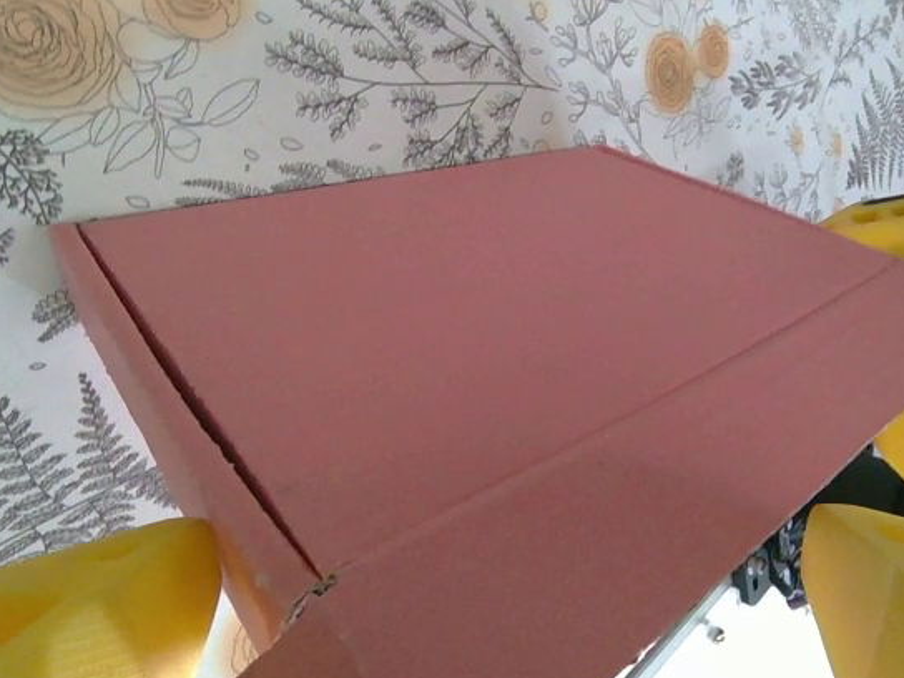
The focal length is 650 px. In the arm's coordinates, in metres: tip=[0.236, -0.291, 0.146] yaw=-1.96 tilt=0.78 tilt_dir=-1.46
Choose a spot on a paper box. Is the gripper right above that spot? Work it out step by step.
Paper box: at (482, 412)
Going straight down, the gripper lands at: (506, 542)
Gap right in the picture ≈ 0.008 m (measured parallel to the ground, though from here the point appears left of the landing spot)
Gap up in the picture ≈ 0.015 m
Picture right, in the arm's axes = (cos(yaw), sin(yaw)) = (cos(-1.96), sin(-1.96)) = (-0.379, -0.925)
Picture up, in the arm's axes = (-sin(yaw), cos(yaw)) = (0.925, -0.379)
Move = gap right × picture right + gap up × picture up = 0.008 × (-0.379, -0.925) + 0.015 × (0.925, -0.379) = (0.011, -0.013) m
New position = tip + move = (0.236, -0.291) + (0.011, -0.013) = (0.247, -0.304) m
Length of the move = √(0.011² + (-0.013)²) = 0.017 m
Lined up (within 0.02 m)? 0.017 < 0.02, so yes
